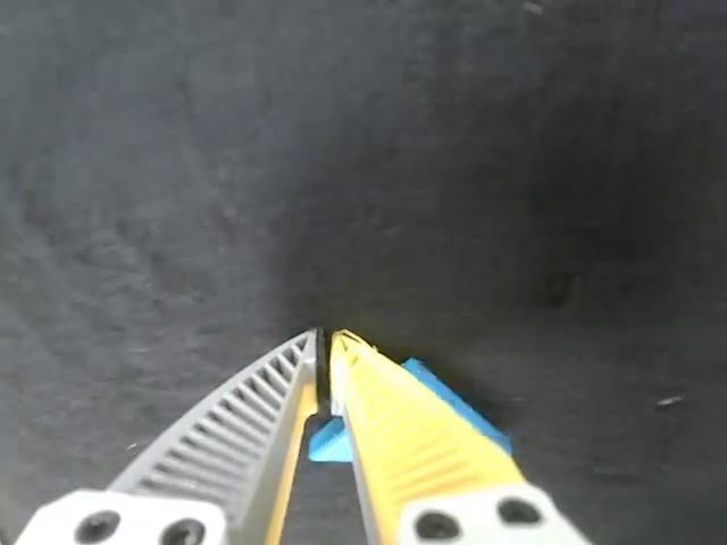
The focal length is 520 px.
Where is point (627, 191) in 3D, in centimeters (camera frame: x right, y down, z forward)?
(5.7, -1.5, 10.7)

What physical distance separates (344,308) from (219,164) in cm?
4.5

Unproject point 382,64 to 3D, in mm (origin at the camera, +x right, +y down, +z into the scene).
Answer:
(6, -38, 98)

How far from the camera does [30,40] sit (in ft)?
0.333

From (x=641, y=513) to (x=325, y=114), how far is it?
0.149 meters

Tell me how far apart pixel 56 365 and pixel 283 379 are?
0.253ft

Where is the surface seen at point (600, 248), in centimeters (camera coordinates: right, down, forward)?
(5.5, -0.4, 11.4)

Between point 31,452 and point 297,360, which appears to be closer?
point 297,360

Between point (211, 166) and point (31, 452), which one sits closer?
point (211, 166)

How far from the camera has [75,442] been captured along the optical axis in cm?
15.9

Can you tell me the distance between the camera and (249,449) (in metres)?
0.088

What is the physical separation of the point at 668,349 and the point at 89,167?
141 millimetres

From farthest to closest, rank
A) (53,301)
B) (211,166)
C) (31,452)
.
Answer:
(31,452) > (53,301) > (211,166)

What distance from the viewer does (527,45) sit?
9.5cm

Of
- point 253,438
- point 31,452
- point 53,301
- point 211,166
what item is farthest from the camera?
point 31,452

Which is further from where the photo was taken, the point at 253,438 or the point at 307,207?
the point at 307,207

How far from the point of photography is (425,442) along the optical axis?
9.0 cm

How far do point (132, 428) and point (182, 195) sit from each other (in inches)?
3.12

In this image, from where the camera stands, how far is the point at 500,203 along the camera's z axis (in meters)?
0.110

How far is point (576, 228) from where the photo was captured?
0.112 meters

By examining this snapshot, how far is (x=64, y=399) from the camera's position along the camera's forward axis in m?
0.150

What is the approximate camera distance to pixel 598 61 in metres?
0.095

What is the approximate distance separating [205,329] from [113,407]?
0.043 meters
